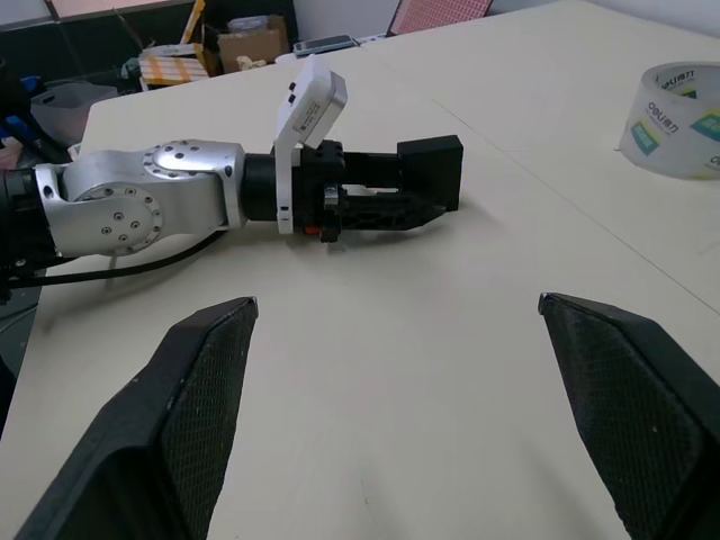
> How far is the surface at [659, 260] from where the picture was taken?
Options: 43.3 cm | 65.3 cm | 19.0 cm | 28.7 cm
28.7 cm
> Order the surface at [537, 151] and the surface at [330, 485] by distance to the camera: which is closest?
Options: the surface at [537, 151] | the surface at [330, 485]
the surface at [330, 485]
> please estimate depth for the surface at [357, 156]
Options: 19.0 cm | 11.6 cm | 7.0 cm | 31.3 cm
31.3 cm
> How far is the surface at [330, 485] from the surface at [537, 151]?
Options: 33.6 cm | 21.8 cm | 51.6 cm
33.6 cm
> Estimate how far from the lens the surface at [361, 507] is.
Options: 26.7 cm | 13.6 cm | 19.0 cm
19.0 cm
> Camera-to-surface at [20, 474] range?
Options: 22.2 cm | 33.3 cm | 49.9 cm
22.2 cm
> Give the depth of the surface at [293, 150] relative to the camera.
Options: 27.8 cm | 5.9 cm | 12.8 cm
27.8 cm
